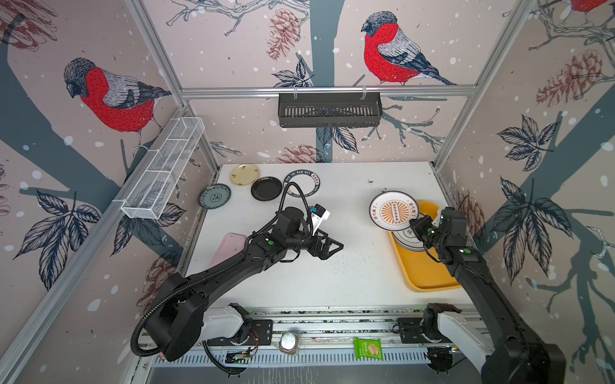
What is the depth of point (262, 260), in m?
0.558
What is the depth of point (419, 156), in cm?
122.4
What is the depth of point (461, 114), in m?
1.027
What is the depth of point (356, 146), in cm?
120.1
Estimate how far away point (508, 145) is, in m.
0.795
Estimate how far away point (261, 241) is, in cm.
60.5
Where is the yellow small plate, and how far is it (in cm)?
(249, 174), 118.5 cm
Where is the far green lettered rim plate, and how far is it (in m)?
(315, 178), 1.159 m
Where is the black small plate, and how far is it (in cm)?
(267, 188), 110.1 cm
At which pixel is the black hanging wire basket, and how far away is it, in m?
(364, 109), 0.950 m
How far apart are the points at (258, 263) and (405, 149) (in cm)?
96.6
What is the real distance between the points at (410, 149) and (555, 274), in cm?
72.6
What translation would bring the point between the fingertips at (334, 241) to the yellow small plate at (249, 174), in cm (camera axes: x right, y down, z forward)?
-40.0, -24.2, 41.6
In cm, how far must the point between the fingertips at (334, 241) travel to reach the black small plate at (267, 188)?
47.2
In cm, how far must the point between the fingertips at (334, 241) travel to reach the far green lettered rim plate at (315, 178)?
45.2
